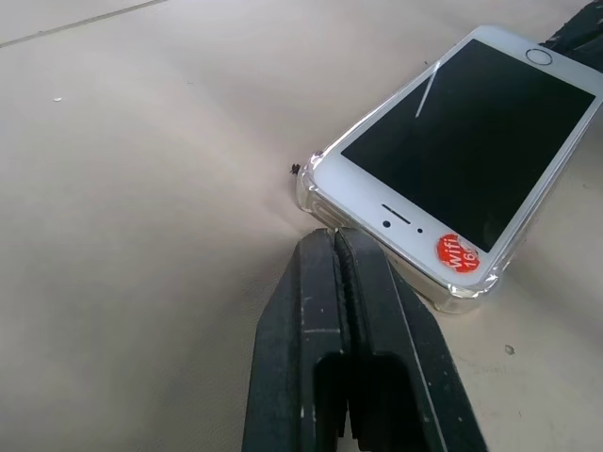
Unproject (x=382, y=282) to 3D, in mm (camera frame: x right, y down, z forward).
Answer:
(15, 10, 71)

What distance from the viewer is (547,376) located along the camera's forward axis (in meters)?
0.096

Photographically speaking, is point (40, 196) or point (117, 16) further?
point (117, 16)

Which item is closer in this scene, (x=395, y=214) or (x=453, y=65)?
(x=395, y=214)

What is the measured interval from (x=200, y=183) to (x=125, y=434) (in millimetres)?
67

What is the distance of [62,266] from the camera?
93 mm

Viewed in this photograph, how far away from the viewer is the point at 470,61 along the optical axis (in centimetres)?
14.6

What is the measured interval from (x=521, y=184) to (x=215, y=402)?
106 mm

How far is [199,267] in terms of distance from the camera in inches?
3.76

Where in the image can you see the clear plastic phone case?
(452, 295)

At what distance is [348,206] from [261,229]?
0.082 ft

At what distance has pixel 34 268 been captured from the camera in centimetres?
9.1

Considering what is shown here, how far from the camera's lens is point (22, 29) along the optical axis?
0.146 m

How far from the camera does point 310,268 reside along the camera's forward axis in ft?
0.242

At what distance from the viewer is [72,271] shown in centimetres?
9.2

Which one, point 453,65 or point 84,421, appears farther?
point 453,65

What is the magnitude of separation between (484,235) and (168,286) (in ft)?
0.281

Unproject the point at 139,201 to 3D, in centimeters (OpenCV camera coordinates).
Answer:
(-4.7, -0.8, 10.8)
